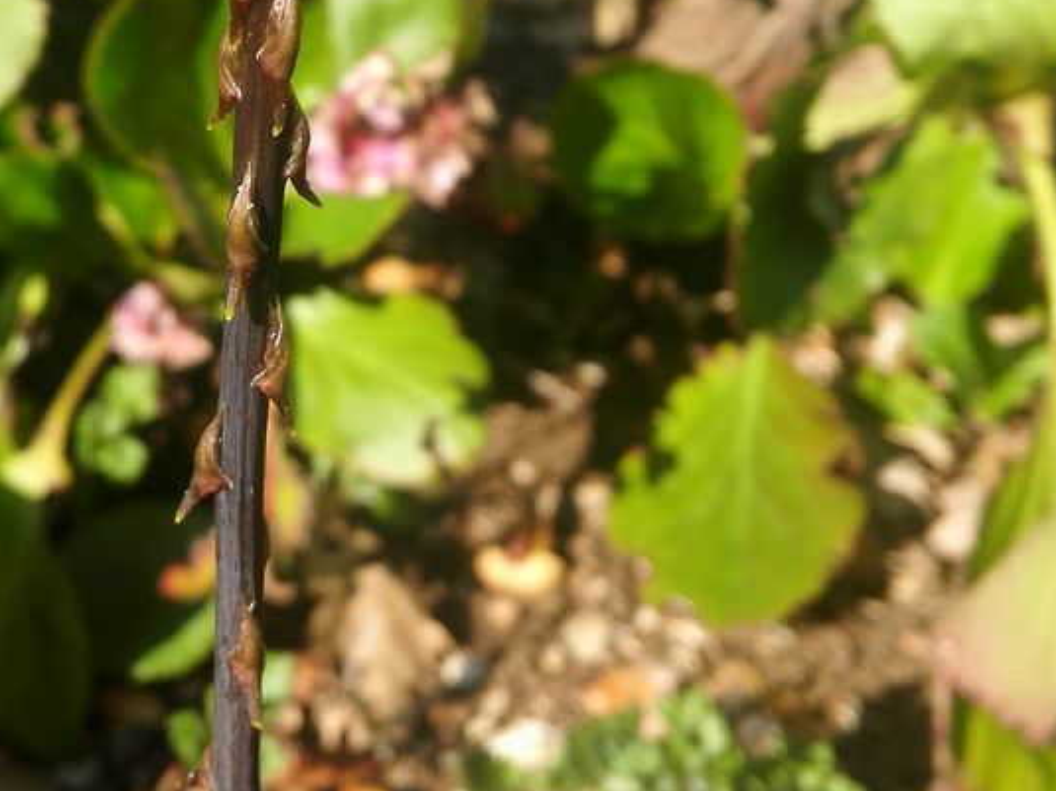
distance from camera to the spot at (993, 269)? 86.2 cm
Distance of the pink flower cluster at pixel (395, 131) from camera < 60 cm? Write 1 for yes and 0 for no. 0
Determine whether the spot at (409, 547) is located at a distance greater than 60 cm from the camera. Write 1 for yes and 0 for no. 1
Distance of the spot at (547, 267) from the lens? 92.4 cm
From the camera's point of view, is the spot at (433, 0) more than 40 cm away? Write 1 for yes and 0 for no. 1
